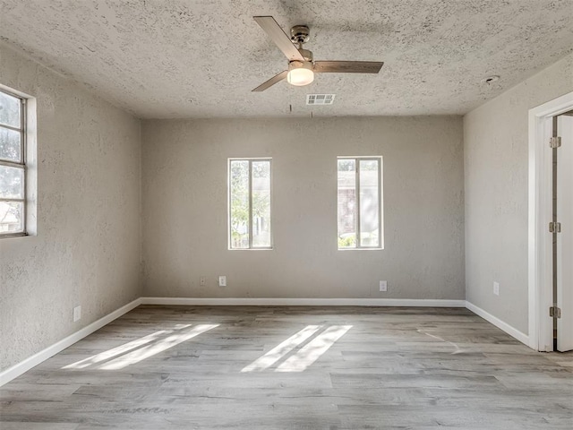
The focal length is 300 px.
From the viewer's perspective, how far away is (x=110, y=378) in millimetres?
2305

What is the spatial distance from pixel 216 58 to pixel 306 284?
2903mm

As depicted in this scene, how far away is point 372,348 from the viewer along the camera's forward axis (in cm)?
279

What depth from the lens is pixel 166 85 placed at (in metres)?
2.99

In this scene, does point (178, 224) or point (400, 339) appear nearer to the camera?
point (400, 339)

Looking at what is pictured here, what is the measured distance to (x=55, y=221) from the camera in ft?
8.96

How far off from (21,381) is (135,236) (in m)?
2.05

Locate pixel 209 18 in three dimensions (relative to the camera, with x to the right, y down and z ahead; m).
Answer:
(-0.50, -1.28, 1.94)

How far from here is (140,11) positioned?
187 centimetres

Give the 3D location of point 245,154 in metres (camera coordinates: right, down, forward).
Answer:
(-0.56, -0.83, 4.11)

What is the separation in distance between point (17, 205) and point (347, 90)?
3.18 meters

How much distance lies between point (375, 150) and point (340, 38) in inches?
82.8

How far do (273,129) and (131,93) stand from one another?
1.74m

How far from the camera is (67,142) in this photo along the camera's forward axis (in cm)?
287

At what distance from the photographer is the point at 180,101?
3.45 metres

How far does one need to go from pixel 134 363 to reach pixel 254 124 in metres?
3.07

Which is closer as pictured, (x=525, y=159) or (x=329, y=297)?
(x=525, y=159)

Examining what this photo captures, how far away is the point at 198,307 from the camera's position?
3.99 m

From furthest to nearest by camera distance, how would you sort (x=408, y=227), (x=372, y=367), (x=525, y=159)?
(x=408, y=227), (x=525, y=159), (x=372, y=367)

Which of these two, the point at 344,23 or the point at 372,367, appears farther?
the point at 372,367

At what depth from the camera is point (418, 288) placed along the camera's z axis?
13.3 feet

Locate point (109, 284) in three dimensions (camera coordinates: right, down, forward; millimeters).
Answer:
(-2089, 820, 3518)

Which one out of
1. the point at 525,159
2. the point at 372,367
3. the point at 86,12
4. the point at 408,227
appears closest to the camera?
the point at 86,12
